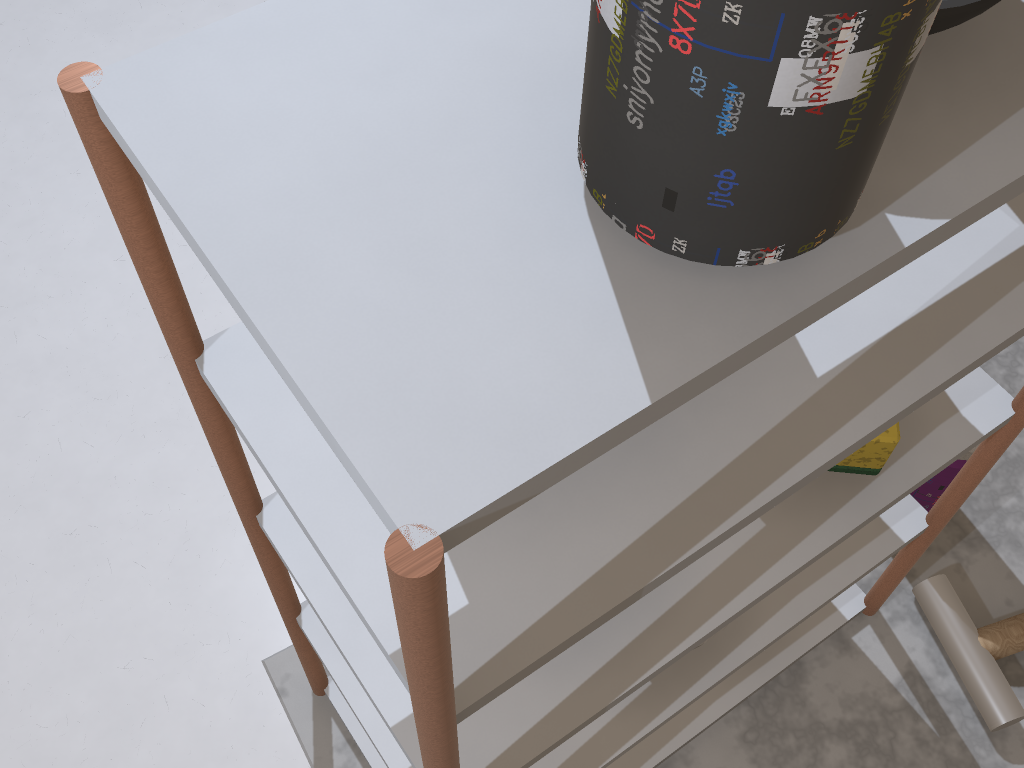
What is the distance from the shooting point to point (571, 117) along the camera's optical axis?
317 millimetres

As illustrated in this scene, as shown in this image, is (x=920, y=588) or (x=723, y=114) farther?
(x=920, y=588)

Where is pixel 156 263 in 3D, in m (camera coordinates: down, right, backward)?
(-0.041, -0.122, -0.385)

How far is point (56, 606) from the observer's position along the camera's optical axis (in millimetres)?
1556

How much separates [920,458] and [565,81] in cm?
34.2

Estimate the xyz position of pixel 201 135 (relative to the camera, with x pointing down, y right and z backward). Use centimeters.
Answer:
(-6.9, -8.6, -31.0)

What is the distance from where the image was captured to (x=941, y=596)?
81.3cm

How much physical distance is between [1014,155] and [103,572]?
149.9 centimetres

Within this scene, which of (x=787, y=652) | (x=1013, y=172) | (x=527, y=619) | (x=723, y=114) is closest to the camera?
(x=723, y=114)

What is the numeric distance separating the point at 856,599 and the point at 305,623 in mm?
411

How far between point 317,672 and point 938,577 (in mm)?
453

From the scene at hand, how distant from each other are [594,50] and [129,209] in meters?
0.175

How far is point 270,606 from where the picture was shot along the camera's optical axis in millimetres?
1563

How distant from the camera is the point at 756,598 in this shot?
533mm

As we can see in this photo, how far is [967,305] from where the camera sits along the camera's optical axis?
45.7cm

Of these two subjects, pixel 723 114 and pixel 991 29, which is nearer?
pixel 723 114

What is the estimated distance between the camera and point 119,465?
1678 mm

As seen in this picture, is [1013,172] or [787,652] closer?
[1013,172]

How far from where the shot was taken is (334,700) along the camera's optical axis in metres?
0.779

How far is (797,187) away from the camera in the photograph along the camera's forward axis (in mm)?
258

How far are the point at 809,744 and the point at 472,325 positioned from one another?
60.9cm

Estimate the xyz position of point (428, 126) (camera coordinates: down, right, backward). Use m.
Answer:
(-0.072, -0.023, -0.314)

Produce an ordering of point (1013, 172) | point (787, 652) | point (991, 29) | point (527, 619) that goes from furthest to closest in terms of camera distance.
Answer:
1. point (787, 652)
2. point (527, 619)
3. point (991, 29)
4. point (1013, 172)
